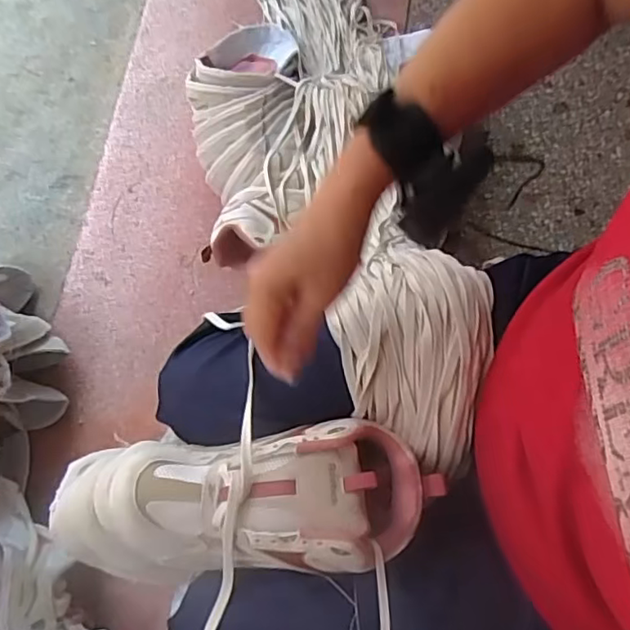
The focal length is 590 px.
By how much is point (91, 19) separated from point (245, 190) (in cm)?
67.5

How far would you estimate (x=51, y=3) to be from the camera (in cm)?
128.3

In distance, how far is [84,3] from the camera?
126.5 centimetres

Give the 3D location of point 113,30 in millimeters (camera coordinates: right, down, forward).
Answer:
(-422, -597, 1236)

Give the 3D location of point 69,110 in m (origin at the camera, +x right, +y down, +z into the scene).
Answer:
(-0.492, -0.409, 1.178)

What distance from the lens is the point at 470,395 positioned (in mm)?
445

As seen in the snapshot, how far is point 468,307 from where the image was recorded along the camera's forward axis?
452mm

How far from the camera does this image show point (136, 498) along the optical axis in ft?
1.376

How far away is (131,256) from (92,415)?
273 millimetres

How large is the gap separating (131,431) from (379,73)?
0.698 metres

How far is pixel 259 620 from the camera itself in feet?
1.337

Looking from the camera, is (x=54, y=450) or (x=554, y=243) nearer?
(x=54, y=450)

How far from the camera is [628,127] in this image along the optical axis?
1.122 meters

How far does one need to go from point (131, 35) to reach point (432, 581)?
120.1cm

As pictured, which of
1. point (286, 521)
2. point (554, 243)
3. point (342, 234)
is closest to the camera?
point (342, 234)

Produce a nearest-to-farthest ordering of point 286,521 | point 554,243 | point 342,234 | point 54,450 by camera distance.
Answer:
point 342,234
point 286,521
point 54,450
point 554,243

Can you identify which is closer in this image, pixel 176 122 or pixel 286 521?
pixel 286 521

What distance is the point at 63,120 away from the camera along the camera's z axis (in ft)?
3.830

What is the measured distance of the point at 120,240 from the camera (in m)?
1.024

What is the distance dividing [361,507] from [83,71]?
112.2 centimetres

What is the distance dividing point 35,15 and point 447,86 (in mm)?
1268

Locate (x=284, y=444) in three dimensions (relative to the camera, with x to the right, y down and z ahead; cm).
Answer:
(-2.3, 9.7, 43.8)
